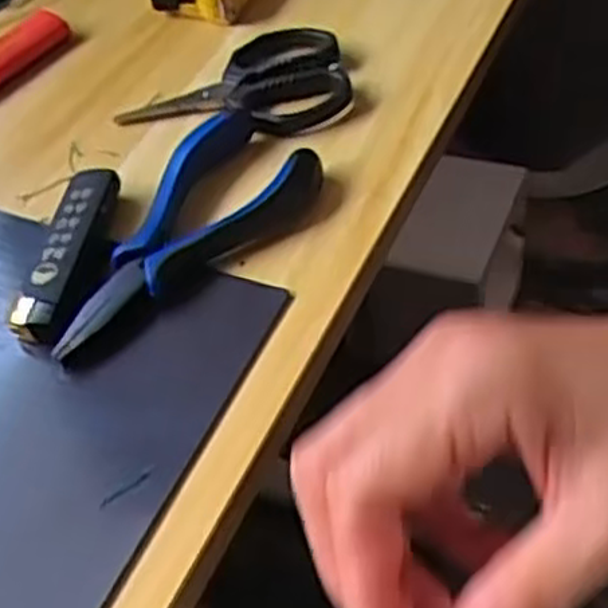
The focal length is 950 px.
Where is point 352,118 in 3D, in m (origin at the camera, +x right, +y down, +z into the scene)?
(0.020, -0.077, 0.394)

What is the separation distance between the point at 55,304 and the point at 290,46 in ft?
0.541

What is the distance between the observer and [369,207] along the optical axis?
36.3 centimetres

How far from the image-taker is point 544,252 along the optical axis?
1458 mm

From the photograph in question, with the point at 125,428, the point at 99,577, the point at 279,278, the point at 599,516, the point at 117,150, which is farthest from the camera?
the point at 117,150

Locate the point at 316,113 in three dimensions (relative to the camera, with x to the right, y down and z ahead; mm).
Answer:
(5, -79, 394)

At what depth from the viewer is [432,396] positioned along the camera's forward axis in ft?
0.772

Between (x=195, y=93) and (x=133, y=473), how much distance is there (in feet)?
0.594

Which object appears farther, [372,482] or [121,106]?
[121,106]

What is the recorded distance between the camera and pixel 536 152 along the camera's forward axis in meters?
1.486

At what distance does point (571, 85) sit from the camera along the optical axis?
1415mm

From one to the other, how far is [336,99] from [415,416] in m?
0.201

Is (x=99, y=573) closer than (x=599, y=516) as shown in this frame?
No

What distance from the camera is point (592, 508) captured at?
0.763 feet

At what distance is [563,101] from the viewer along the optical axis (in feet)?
4.684

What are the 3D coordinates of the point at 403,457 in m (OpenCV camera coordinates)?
(0.024, 0.038, 0.233)

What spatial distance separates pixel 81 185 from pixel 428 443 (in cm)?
19.7

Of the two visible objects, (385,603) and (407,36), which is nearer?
(385,603)

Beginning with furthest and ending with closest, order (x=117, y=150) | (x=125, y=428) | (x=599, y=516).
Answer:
(x=117, y=150) > (x=125, y=428) > (x=599, y=516)

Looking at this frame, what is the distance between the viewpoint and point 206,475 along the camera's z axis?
0.294 m

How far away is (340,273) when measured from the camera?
34.0 centimetres

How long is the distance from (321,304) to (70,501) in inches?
4.12

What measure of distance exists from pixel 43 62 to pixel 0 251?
12.1 centimetres
